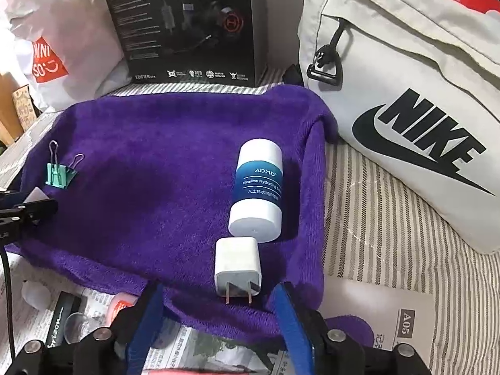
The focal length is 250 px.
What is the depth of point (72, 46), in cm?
24.2
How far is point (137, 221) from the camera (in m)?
0.203
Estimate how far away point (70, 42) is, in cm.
23.5
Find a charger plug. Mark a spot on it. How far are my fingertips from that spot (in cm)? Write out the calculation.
Where the fingertips would meet: pixel (221, 291), depth ~ 12.9 cm
Charger plug: pixel (238, 266), depth ~ 13.9 cm
Forward = object depth - fingertip depth = 13.9 - 12.9 = 1.0 cm
Right of the fingertips ~ 0.9 cm
Down from the fingertips ~ -1.2 cm
Distance = sqrt(forward**2 + right**2 + down**2) = sqrt(1.0**2 + 0.9**2 + (-1.2)**2) = 1.8 cm
